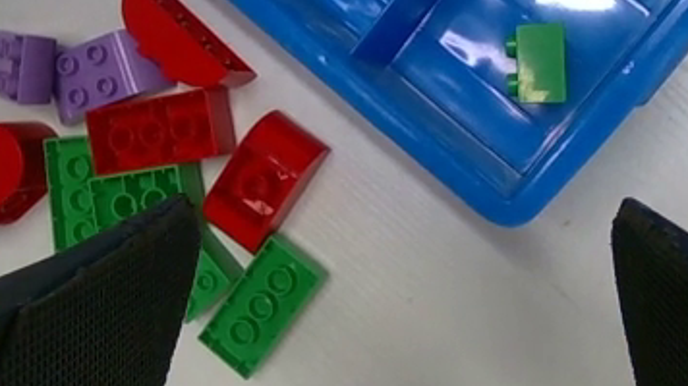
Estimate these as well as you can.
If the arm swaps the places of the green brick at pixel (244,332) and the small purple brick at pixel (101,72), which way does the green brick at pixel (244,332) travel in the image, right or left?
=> Left
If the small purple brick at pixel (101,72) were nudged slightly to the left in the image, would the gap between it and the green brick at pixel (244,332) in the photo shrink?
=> No
